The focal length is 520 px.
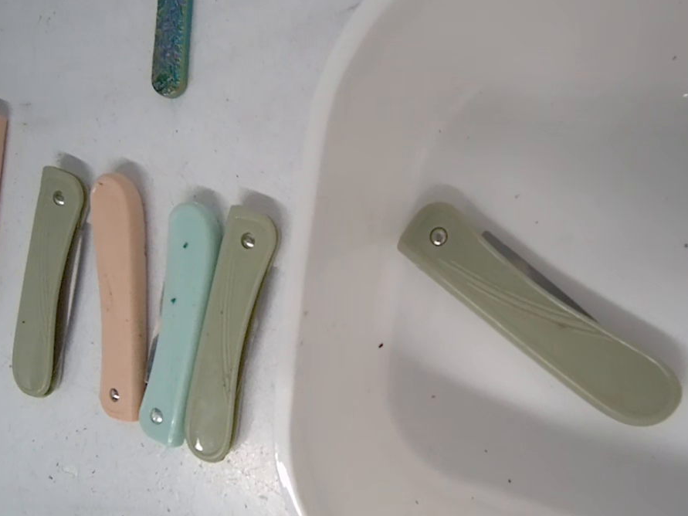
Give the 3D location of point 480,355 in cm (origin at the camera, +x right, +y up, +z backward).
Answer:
(5.0, -3.4, -18.4)

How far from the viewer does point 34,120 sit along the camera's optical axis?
25.4 centimetres

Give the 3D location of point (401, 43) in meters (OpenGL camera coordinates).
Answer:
(0.016, 0.051, -0.146)

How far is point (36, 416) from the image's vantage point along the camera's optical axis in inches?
10.06

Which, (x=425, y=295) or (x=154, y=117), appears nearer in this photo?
(x=425, y=295)

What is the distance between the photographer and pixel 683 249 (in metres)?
0.164

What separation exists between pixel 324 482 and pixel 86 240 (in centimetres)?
16.2

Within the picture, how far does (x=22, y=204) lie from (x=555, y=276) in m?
0.240

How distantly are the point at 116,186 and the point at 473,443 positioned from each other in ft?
0.572

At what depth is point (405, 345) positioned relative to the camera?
0.634 feet

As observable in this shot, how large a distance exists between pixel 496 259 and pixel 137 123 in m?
0.161

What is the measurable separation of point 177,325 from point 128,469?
7.6cm

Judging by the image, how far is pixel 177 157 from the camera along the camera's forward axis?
0.750ft

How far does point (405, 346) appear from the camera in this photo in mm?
193

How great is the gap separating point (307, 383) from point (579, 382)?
0.304 feet

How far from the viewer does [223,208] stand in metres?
0.222

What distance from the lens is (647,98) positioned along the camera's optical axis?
0.556ft

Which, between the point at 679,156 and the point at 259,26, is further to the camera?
the point at 259,26

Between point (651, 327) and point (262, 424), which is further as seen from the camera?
point (262, 424)

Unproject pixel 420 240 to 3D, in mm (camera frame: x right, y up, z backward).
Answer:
(27, 5, -185)

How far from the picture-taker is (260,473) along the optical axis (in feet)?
0.703
